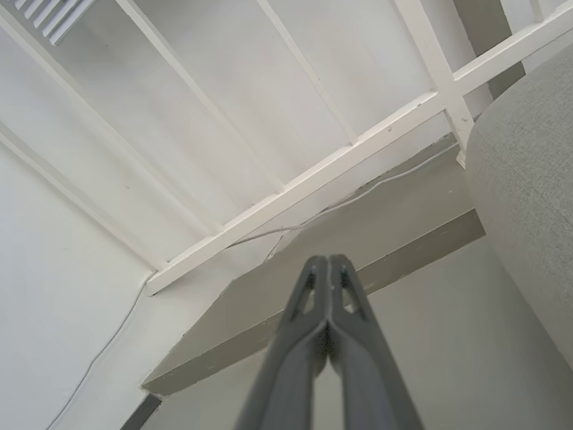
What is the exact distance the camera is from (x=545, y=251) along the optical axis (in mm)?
262

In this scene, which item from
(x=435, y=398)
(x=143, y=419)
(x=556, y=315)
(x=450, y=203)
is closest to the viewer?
(x=556, y=315)

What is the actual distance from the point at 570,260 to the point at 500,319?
13.69 inches

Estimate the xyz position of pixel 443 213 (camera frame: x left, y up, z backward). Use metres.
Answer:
(-0.302, 0.003, -0.688)

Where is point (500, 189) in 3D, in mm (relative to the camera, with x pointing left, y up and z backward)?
(-201, 24, -331)

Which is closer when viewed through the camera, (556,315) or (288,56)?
(556,315)

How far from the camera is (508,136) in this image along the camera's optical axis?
337 mm

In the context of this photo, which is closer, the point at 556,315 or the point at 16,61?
the point at 556,315

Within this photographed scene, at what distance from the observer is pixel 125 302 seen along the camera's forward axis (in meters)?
0.931

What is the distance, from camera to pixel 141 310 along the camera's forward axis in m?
0.953

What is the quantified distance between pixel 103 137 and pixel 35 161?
0.150 m

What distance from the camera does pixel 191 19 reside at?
0.875 meters

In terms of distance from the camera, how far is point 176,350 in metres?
0.982

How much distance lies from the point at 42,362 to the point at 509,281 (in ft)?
3.214

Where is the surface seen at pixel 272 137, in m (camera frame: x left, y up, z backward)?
(0.035, 0.206, -1.002)

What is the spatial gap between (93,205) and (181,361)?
0.428 m

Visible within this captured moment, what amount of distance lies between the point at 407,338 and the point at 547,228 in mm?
411

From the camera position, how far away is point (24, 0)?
0.713 meters

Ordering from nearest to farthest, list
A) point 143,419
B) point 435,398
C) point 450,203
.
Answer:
point 435,398, point 450,203, point 143,419

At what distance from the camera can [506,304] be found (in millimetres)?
538

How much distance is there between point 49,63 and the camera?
2.274ft

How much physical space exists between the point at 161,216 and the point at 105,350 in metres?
0.356
